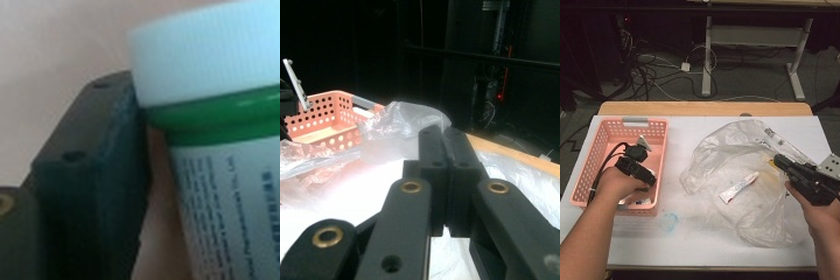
> Give me the depth of the small green jar at [278, 175]. [m]
It's roughly 0.077 m from the lens.
> How far away from the viewer does the spot at [41, 210] sit in m?
Depth: 0.074 m.
> Would the spot at [31, 104] be farther from the viewpoint than the spot at [119, 243]? Return a boolean.
true
> Range to the spot at [16, 250] in m?
Somewhere near 0.066 m.
> How far apart are the small green jar at [278, 175] and the spot at [228, 261] in real space, point to point in m?
My estimate is 0.016 m.
> Any idea how far the spot at [119, 243] is from the spot at [122, 248] in m?
That's roughly 0.002 m.
> Estimate depth: the spot at [228, 261]. [m]
That's 0.083 m.
